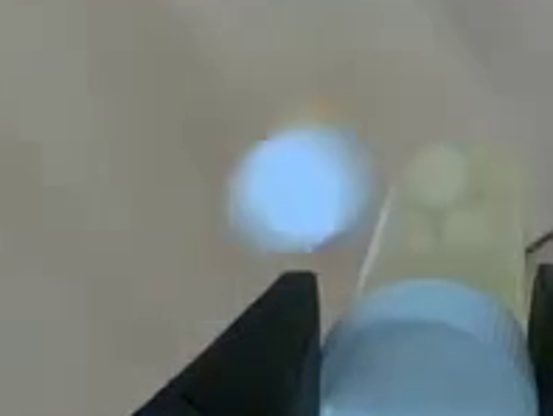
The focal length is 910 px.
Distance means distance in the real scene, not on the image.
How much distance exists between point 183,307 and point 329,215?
13.6cm

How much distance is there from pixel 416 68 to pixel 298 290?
0.210 m

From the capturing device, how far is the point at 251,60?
11.75 inches

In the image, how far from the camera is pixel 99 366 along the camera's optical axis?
337 millimetres

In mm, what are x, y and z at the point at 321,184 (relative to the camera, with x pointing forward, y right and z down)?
(203, 10, -6)

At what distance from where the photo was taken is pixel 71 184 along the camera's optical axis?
31.7 cm

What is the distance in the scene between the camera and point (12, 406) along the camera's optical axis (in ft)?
1.129

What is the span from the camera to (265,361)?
0.081 meters

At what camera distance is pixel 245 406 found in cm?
7.3

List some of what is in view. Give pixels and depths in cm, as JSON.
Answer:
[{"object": "small white-capped bottle", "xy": [425, 383], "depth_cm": 9.5}]

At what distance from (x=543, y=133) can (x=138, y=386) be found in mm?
170

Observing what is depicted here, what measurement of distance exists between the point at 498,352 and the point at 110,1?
0.762 ft

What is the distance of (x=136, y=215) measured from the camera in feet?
1.045

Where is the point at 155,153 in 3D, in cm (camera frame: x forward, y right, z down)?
(31.1, -4.1, -1.9)

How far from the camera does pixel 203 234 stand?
31.9 centimetres
